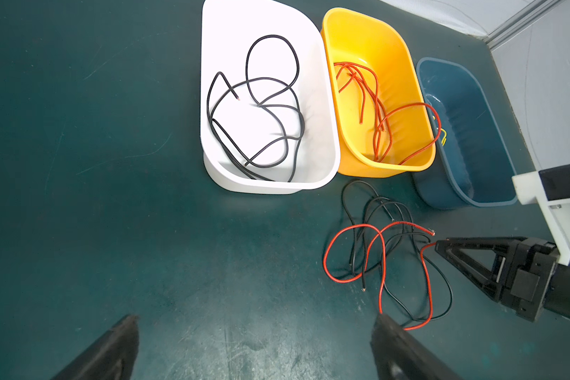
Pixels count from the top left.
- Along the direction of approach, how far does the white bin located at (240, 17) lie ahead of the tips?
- 32.7 cm
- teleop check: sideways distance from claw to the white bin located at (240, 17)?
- left: 1.3 cm
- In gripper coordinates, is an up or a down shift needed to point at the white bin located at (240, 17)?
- up
